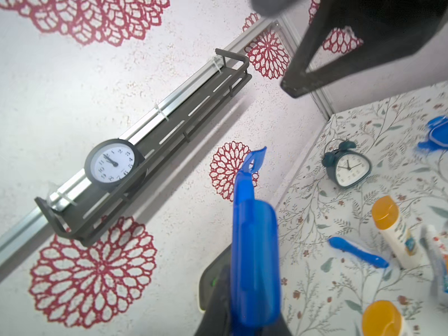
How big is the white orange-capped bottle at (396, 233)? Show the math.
Physical span ≈ 12.2 cm
Endpoints: (377, 200), (416, 267)
Span in the image = √((416 - 377)² + (267 - 200)²) = 78 px
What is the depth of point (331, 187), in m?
0.51
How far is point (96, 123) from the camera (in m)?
0.38
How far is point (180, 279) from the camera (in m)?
0.44
